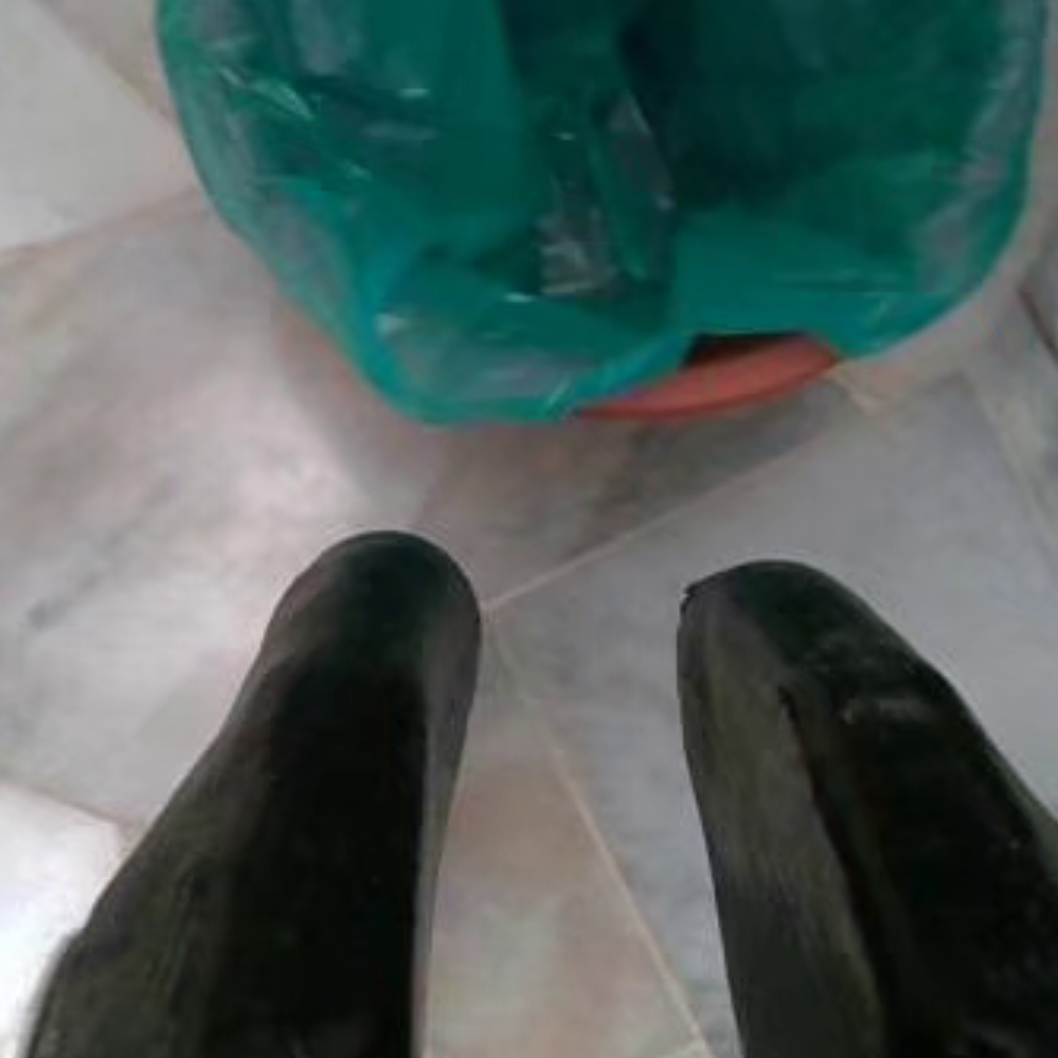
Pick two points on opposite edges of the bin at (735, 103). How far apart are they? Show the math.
True size ≈ 26.9 cm
Endpoints: (173, 103), (1040, 103)
Apparent size = 1040 - 173 = 867 px
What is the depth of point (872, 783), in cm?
6.4
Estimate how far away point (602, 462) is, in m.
0.654
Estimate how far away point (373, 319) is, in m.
0.370
